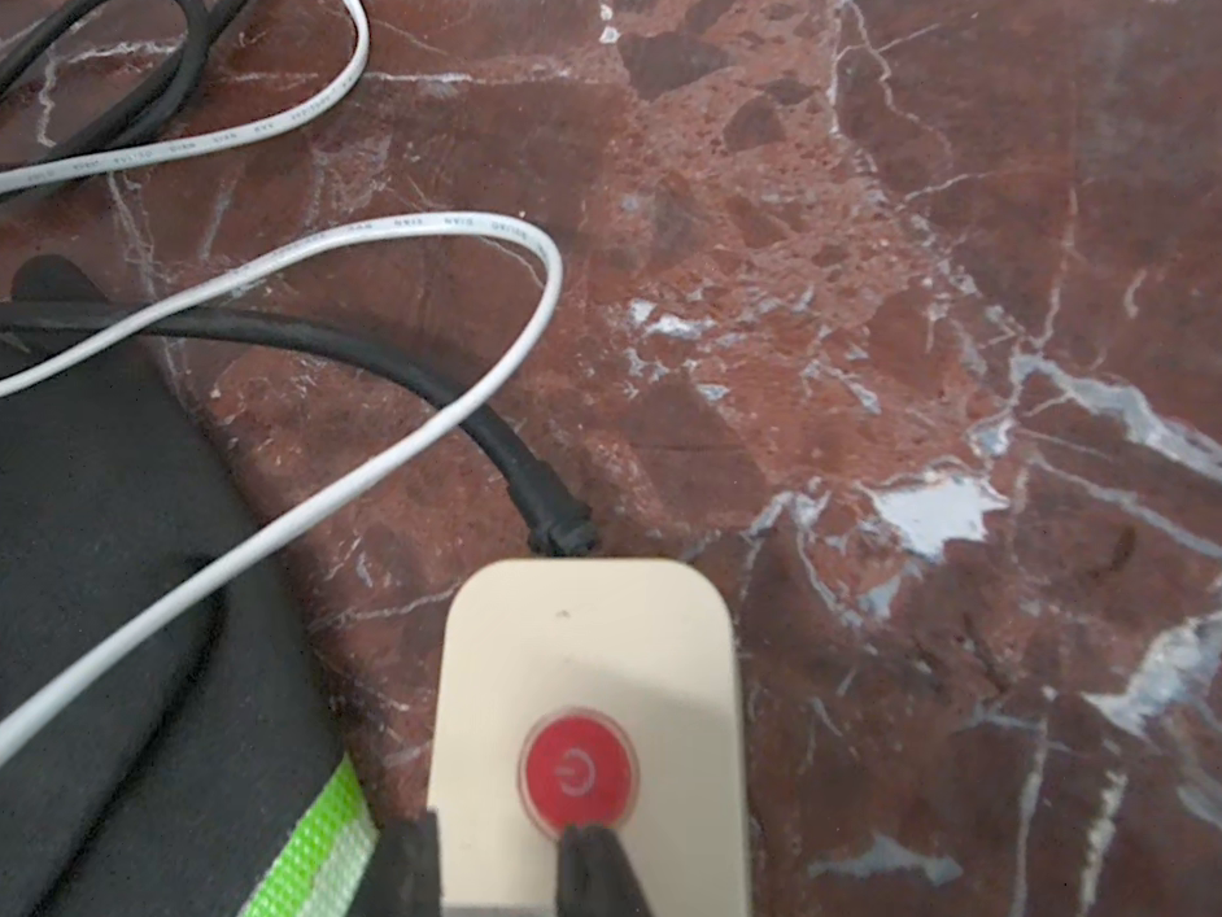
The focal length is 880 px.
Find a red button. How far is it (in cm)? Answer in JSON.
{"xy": [576, 759], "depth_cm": 12.8}
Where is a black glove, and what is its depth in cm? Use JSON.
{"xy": [31, 510], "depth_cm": 19.8}
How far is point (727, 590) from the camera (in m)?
0.163
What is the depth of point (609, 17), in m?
0.251
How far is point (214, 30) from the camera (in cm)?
28.3
